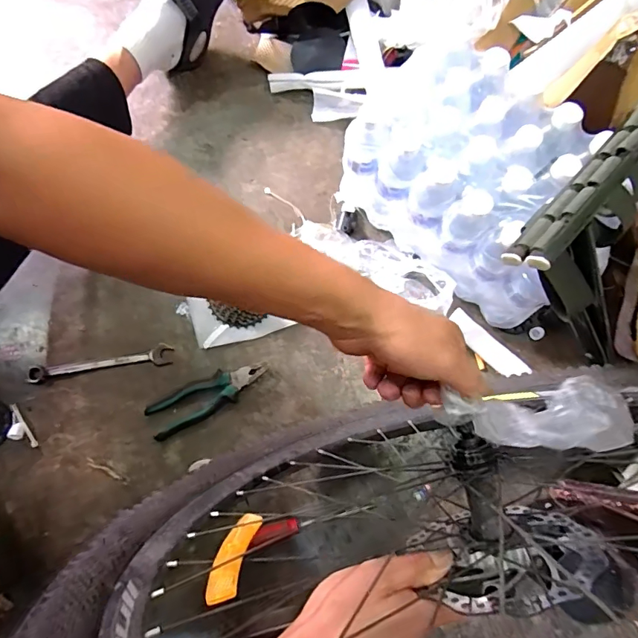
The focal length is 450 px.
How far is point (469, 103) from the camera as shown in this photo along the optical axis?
0.64 metres

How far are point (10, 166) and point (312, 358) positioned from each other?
527 mm

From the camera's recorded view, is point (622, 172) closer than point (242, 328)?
Yes

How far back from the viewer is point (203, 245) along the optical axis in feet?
0.92

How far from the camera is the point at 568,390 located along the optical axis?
0.32 metres

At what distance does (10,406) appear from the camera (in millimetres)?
667

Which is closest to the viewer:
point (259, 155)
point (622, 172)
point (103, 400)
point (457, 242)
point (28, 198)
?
point (28, 198)

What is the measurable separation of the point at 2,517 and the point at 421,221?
2.418 ft

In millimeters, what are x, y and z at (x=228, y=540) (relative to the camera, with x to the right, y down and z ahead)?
(-75, 183, 371)

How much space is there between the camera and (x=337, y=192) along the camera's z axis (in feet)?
2.52

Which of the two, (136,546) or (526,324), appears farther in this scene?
(526,324)

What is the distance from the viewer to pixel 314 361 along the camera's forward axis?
71.2 centimetres

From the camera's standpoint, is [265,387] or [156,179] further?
[265,387]

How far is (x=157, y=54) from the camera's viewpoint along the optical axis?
29.80 inches

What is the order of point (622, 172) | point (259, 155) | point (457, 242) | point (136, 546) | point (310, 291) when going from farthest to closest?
point (259, 155) → point (457, 242) → point (622, 172) → point (136, 546) → point (310, 291)

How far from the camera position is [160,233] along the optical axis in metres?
0.27

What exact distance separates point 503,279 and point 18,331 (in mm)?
737

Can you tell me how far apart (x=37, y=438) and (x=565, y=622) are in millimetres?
807

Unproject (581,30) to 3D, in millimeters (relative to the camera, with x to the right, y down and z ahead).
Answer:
(423, -465, 719)

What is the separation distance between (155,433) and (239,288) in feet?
1.55

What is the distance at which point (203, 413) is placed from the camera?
2.213ft

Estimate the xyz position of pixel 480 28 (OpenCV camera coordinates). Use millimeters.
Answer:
(260, -467, 720)

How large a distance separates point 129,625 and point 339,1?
0.92 m
